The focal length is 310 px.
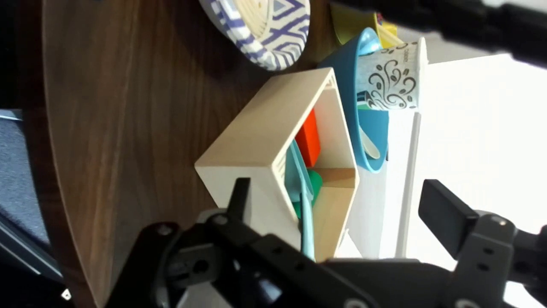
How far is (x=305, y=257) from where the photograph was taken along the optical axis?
89 millimetres

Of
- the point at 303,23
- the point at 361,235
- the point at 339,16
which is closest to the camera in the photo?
the point at 303,23

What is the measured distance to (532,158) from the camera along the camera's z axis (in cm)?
118.0

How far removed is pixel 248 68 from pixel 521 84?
5.487ft

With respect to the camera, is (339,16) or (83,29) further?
(339,16)

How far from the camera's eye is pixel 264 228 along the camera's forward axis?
8.85 inches

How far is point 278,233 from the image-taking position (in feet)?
0.727

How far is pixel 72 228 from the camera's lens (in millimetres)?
146

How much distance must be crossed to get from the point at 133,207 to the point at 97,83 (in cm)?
6.8

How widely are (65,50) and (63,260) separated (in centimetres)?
9.8

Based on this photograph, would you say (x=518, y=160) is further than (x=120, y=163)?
Yes

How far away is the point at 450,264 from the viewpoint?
0.954 metres

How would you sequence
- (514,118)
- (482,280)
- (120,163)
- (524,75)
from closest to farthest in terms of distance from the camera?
(482,280) < (120,163) < (514,118) < (524,75)

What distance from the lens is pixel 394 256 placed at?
1051mm

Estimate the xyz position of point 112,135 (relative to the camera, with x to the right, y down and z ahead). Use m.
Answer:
(-0.085, -0.010, 0.163)

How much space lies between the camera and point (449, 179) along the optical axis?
1.219m

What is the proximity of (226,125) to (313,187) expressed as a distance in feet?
0.381

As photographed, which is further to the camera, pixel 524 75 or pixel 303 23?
pixel 524 75

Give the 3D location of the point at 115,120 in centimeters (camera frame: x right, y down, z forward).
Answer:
(-8.4, -1.8, 16.5)

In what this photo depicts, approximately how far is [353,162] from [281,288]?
25.3cm

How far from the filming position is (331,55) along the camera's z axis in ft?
1.205

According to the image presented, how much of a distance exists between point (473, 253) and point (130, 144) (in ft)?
0.535

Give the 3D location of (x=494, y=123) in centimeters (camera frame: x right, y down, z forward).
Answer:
(93.7, -13.7, 134.8)
